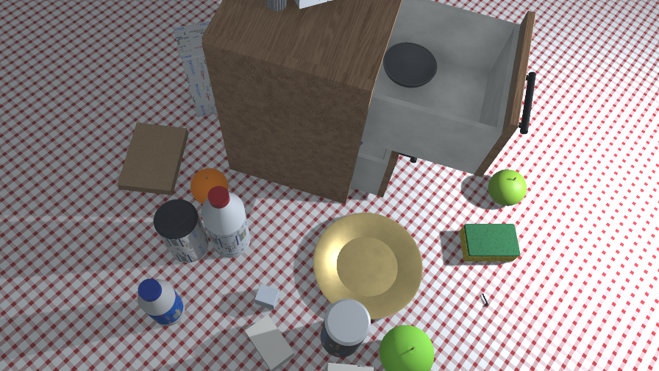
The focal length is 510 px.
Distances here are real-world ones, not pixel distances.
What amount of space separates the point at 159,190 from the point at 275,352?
0.354m

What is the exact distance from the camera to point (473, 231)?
88.8 cm

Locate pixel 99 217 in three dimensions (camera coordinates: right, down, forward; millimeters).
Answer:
(-402, 56, 888)

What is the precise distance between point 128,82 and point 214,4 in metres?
0.267

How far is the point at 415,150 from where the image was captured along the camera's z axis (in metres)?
0.763

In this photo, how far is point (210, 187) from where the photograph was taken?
34.07 inches

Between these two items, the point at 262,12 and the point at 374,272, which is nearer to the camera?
the point at 262,12

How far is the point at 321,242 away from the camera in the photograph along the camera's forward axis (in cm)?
87.7

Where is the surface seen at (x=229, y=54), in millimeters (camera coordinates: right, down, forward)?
(-129, -168, 651)

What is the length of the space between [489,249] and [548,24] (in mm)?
610

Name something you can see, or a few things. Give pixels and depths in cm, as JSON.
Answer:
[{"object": "block", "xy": [267, 297], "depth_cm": 81.6}, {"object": "sponge", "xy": [489, 242], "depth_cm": 88.1}, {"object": "box", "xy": [153, 159], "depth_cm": 92.3}, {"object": "bowl", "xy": [410, 65], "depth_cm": 85.1}]

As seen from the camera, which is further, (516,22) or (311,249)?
(516,22)

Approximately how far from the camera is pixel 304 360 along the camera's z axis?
805mm

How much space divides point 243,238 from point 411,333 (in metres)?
0.304

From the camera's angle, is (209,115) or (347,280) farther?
(209,115)

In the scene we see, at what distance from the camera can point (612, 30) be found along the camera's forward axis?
3.863 ft

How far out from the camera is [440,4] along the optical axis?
770 mm

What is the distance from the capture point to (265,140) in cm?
81.6
